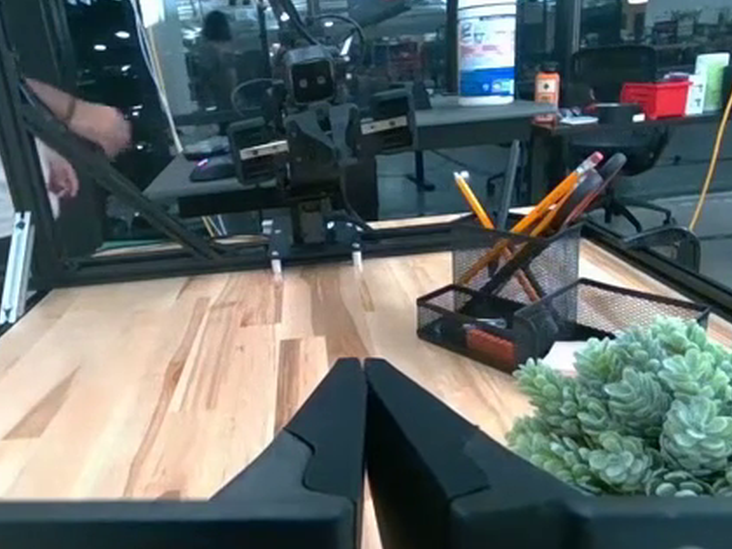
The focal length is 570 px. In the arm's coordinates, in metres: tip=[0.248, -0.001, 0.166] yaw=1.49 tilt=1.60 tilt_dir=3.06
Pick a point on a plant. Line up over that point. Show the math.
Plant: pixel (685, 417)
Where the gripper would land: below the image
Gap right in the image ≈ 0.103 m
Gap up in the image ≈ 0.057 m
Image right, in the arm's axes = (cos(yaw), sin(yaw)) = (cos(1.49), sin(1.49)) = (0.081, 0.997)
Image up, in the arm's axes = (-sin(yaw), cos(yaw)) = (-0.997, 0.081)
Move = gap right · image right + gap up · image up = 0.103 · (0.081, 0.997) + 0.057 · (-0.997, 0.081) = (-0.048, 0.107) m
Goal = tip + move = (0.248, -0.001) + (-0.048, 0.107) = (0.200, 0.106) m
Length of the move = √((-0.048)² + 0.107²) = 0.117 m
Lined up already (within 0.02 m)? 0.117 ≥ 0.02, so no
